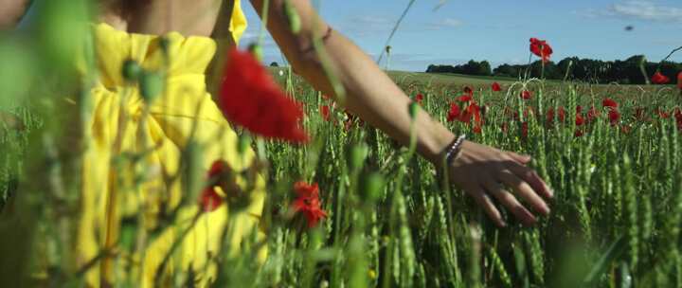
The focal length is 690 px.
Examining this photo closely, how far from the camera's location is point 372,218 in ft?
3.45

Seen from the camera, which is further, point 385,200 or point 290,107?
point 385,200

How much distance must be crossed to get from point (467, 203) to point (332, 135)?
711 millimetres

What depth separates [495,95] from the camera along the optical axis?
815 cm

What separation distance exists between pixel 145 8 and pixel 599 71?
2.42 meters

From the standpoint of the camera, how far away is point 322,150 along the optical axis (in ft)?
6.50

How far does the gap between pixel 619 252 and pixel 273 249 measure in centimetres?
49

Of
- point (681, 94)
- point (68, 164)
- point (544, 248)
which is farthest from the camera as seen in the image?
point (681, 94)

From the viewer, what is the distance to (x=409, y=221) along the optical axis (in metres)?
1.47

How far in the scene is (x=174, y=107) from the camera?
4.65 ft

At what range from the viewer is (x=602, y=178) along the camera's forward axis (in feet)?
4.31

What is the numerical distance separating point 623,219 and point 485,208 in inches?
15.3

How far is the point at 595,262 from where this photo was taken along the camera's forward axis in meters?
0.95

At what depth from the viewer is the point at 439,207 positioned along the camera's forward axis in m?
1.19

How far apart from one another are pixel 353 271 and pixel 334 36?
997 mm

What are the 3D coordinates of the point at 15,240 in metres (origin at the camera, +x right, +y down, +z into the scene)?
(-0.40, 0.12, 0.85)

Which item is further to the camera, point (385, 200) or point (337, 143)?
point (337, 143)

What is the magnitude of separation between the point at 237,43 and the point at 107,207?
65 cm

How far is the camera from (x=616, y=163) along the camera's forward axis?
115 cm

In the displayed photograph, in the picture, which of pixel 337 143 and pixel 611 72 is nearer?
pixel 337 143

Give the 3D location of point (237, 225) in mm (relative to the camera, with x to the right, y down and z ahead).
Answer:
(-197, 155, 1302)

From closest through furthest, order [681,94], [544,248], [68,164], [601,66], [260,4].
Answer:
1. [68,164]
2. [544,248]
3. [260,4]
4. [681,94]
5. [601,66]

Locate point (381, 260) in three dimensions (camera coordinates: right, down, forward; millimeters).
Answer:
(89, 256, 1517)
